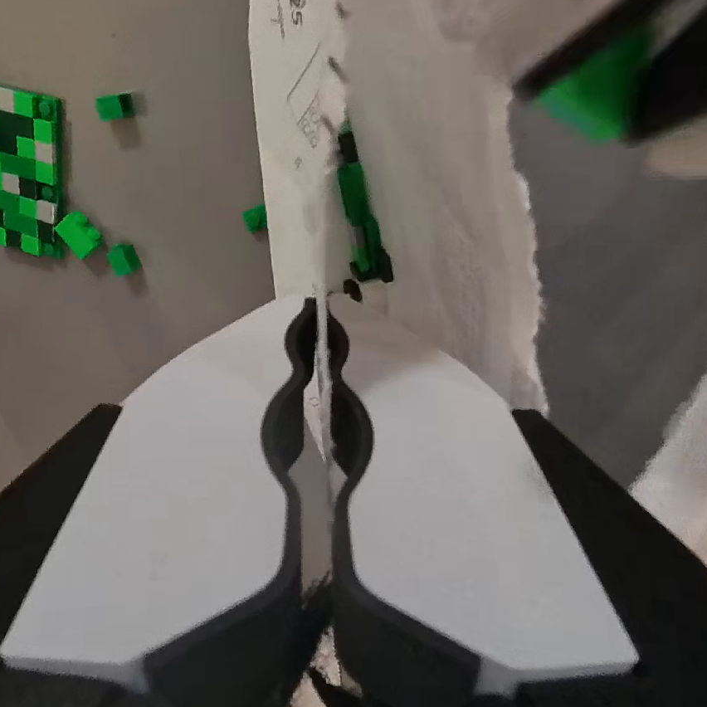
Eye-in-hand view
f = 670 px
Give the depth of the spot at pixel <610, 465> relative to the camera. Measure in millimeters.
Approximately 253mm

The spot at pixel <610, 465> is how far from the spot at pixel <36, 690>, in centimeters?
Approximately 22.9cm

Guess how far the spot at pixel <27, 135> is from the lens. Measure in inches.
Approximately 9.8in

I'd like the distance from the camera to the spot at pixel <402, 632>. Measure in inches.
Approximately 2.7in

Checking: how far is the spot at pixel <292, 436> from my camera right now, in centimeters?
Approximately 10.4cm

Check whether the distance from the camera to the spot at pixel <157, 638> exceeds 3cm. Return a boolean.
True

